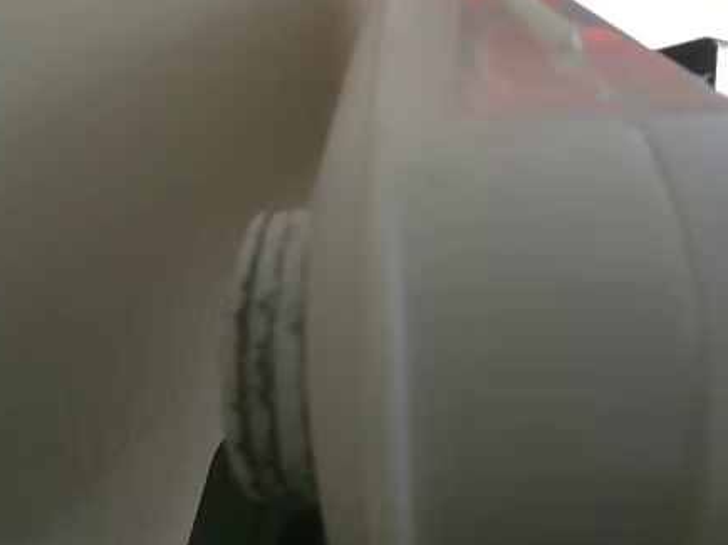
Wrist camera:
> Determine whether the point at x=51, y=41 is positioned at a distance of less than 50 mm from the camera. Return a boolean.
False
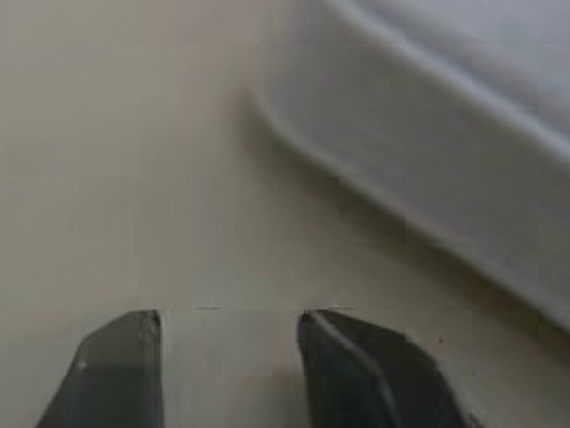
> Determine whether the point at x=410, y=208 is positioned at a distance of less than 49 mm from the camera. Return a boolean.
False
